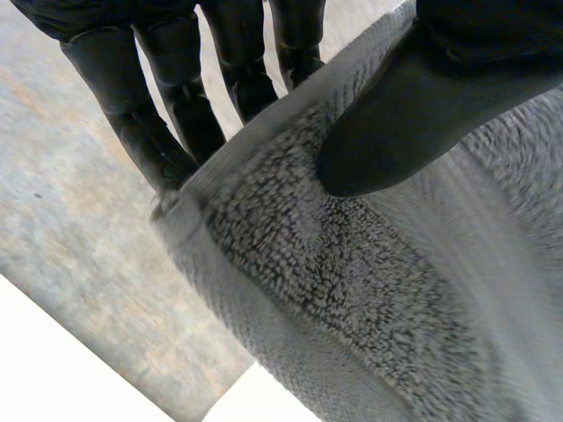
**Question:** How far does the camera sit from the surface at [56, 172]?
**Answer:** About 557 mm

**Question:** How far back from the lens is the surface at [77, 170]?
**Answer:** About 564 mm

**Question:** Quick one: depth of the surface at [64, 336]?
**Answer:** About 564 mm

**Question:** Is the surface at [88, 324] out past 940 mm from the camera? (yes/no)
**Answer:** No

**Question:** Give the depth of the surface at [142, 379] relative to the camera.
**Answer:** About 603 mm

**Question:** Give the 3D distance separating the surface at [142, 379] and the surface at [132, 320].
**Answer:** About 108 mm

